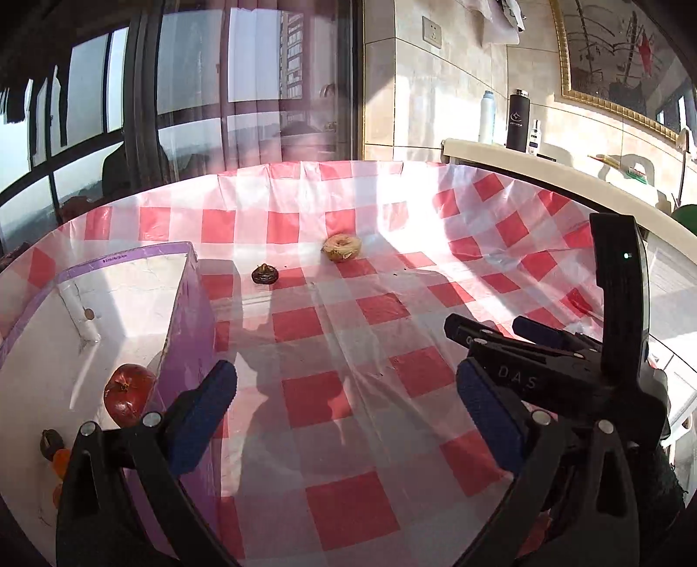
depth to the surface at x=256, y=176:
38 cm
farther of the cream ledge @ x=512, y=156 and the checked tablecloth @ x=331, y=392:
the cream ledge
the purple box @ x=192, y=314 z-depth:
20 cm
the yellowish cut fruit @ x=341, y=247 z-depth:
44 cm
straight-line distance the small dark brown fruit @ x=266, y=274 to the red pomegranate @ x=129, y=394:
26 cm
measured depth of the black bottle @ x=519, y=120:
53 cm
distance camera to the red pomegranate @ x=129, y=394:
16 cm
